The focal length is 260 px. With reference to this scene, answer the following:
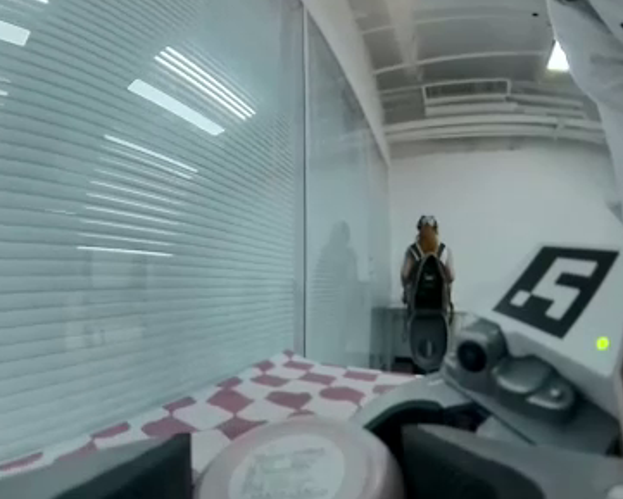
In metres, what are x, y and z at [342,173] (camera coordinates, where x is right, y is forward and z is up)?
(0.183, 1.558, 0.451)

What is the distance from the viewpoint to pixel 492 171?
3.26m

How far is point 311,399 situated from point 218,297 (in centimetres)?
31.6

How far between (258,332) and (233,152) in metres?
0.50

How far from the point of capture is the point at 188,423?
0.32 m

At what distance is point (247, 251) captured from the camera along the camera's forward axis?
0.70 m

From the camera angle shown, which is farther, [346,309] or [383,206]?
[383,206]

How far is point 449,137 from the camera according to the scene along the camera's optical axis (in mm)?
3216

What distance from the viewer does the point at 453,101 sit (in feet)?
9.33

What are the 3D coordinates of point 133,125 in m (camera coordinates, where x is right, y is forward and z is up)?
(-0.318, 0.416, 0.246)

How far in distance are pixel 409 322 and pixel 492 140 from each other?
9.857 feet

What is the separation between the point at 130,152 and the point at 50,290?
0.27 metres

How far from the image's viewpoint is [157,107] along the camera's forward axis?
465 mm

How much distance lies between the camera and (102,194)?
1.174ft

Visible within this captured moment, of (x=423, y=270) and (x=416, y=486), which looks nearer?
(x=416, y=486)

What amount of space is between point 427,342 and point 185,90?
238.2 cm

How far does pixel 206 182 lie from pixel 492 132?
3717 mm

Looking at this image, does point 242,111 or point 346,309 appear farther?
point 346,309

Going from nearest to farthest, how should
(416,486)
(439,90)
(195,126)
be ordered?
(416,486) < (195,126) < (439,90)

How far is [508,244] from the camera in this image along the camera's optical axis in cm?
303.7

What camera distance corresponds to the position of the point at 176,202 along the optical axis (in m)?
0.50

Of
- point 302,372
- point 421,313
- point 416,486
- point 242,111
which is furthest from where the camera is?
point 421,313

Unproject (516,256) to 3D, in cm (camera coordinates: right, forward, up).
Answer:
(266.2, 298.0, 2.4)
